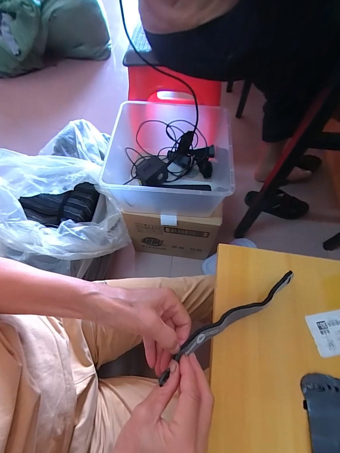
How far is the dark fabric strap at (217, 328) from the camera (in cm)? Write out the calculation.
Edges: (159, 378), (293, 275)
Physical size ~ 20.8 cm
Size in pixels = sqrt((293 - 159)**2 + (378 - 275)**2) = 169 px
Focal length ~ 220 px
Depth = focal length * physical size / size in pixels = 220 * 20.8 / 169 = 27.1 cm
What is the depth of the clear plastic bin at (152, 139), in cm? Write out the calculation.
Edges: (102, 168), (233, 168)
Physical size ~ 35.7 cm
Size in pixels = 233 - 102 = 131 px
Depth = focal length * physical size / size in pixels = 220 * 35.7 / 131 = 60.0 cm
